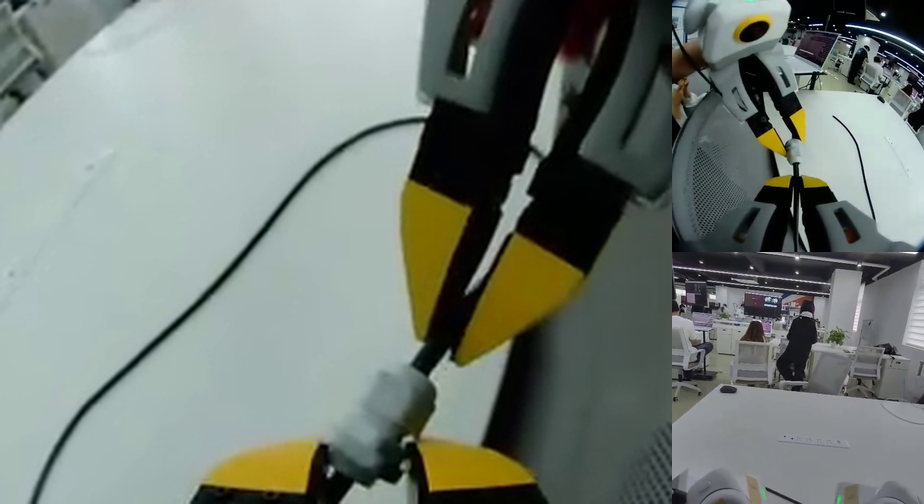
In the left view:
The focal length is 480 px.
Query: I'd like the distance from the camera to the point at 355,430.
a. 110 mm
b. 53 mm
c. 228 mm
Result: a. 110 mm
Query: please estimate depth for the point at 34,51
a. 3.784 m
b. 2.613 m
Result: b. 2.613 m
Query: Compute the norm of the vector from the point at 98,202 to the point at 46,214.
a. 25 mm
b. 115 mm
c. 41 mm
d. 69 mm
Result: b. 115 mm
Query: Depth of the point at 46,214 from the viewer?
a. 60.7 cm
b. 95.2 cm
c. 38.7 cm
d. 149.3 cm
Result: a. 60.7 cm
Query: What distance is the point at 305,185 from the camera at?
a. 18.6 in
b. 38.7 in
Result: a. 18.6 in
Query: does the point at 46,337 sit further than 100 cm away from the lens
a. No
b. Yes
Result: a. No
